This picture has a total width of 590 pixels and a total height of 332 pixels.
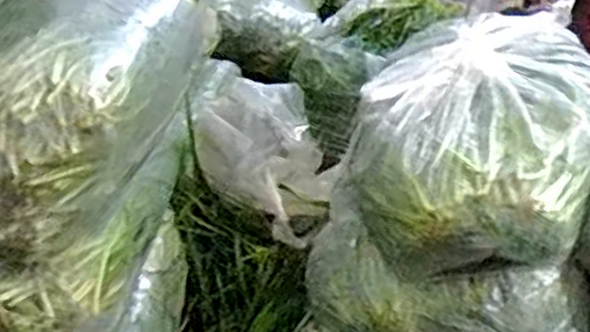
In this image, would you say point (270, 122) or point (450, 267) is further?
point (270, 122)

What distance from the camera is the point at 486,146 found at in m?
0.833

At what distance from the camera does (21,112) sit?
703 mm

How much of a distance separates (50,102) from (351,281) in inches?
19.81

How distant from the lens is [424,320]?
88.2cm

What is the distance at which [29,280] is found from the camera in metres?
0.776

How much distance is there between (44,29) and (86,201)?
20.2 cm

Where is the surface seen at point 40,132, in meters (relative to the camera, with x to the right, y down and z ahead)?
(-0.258, -0.034, 0.714)

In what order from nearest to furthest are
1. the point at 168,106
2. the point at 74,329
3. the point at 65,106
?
the point at 65,106
the point at 74,329
the point at 168,106

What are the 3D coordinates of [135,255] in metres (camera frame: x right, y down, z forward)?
(-0.215, 0.121, 0.958)

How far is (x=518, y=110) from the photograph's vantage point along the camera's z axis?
85.5 centimetres

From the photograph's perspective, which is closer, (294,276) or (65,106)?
(65,106)

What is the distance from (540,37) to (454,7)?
78.2cm

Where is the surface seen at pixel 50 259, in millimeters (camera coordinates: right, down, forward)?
(-267, 102, 776)

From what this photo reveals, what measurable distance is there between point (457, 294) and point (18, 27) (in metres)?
0.588

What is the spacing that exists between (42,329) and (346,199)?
1.475 feet

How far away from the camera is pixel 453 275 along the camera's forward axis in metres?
0.861

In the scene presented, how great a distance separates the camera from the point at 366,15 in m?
1.674

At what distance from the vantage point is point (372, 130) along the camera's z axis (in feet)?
3.122

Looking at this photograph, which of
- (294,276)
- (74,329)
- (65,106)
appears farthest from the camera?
(294,276)

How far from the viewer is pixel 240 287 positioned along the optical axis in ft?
4.216

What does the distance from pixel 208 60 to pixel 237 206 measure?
463 millimetres

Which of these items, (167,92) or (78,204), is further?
(167,92)
